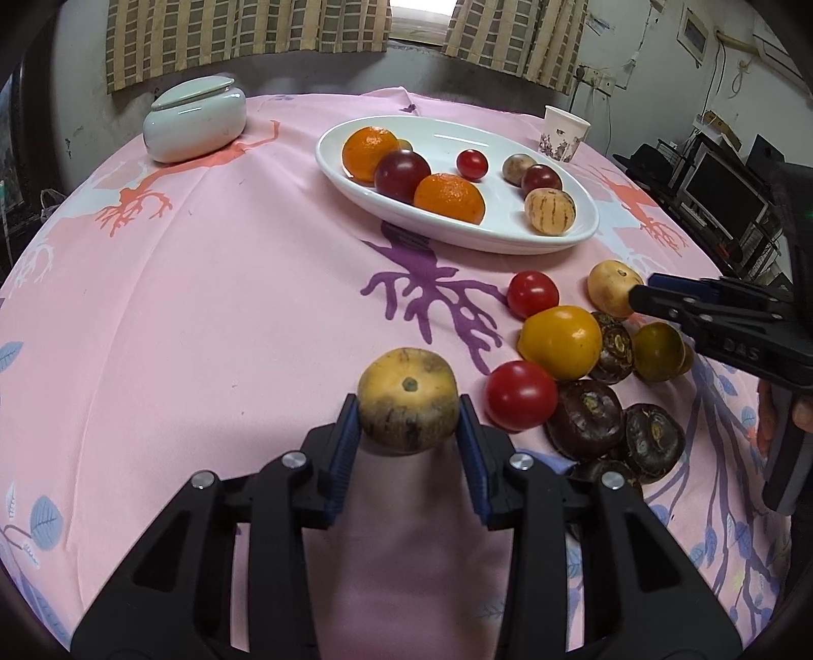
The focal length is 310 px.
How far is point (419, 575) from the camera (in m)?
0.086
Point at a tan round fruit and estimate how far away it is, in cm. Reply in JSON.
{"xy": [408, 399], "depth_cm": 10.3}
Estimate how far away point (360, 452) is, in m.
0.114
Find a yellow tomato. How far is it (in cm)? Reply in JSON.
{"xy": [559, 343], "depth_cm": 13.0}
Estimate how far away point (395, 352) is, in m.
0.117
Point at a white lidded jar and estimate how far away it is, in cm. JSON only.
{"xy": [196, 120], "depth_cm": 22.3}
